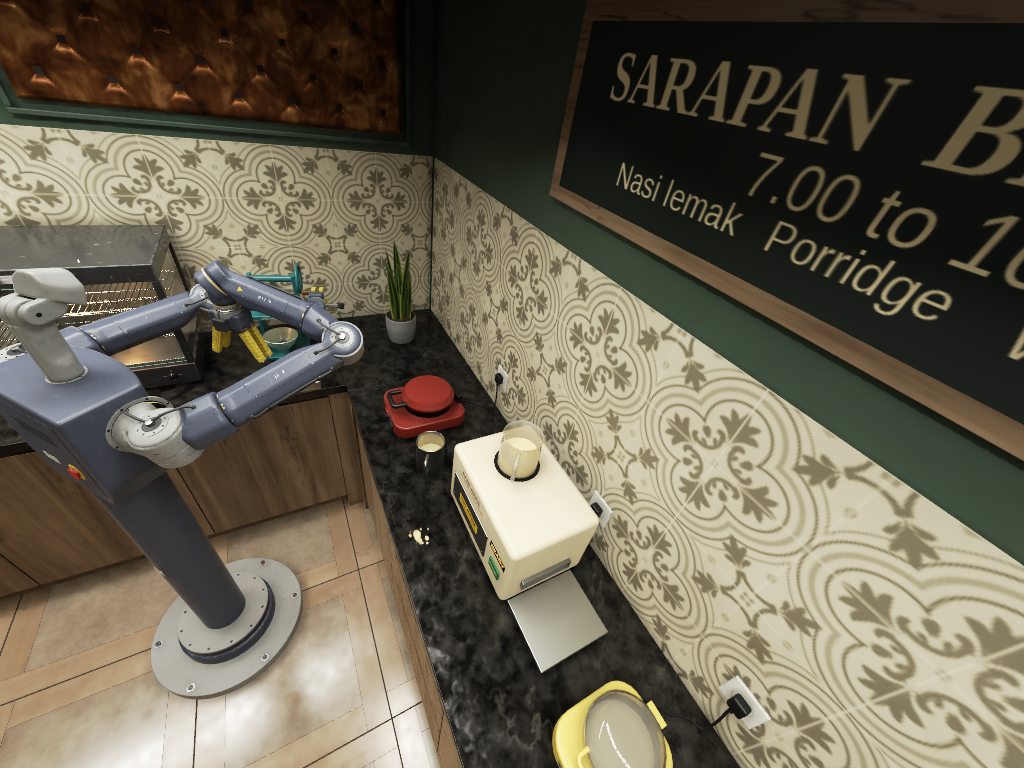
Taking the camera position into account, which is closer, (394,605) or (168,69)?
(168,69)

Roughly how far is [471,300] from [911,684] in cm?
164.0

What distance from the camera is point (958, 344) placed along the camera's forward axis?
465mm

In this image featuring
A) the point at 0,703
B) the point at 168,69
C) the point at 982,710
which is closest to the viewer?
the point at 982,710

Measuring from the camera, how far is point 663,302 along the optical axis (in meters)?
0.850

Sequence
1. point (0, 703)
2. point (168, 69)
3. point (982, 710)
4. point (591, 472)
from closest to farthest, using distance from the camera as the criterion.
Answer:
point (982, 710), point (591, 472), point (168, 69), point (0, 703)

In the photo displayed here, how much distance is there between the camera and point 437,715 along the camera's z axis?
3.849 feet

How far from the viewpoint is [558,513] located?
1.055 metres

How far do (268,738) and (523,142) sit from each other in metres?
2.277

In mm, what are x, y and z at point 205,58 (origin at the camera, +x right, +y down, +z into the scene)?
(-1033, -1097, 1317)

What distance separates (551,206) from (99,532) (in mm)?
2180

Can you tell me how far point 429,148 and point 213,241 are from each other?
1.015 metres

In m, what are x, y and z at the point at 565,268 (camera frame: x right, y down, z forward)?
(0.154, -0.332, 1.124)

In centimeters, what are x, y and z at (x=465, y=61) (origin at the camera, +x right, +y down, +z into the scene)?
(-16.8, -116.6, 141.3)

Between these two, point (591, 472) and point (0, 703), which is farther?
point (0, 703)

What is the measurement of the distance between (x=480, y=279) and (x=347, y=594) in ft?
5.268

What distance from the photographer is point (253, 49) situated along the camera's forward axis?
4.419 ft

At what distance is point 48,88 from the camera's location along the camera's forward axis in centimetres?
119.9

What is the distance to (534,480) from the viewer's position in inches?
44.44

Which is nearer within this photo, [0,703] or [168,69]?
[168,69]

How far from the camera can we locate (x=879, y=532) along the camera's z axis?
1.912 ft

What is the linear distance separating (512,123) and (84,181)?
4.950 feet

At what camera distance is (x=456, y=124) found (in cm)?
157.2
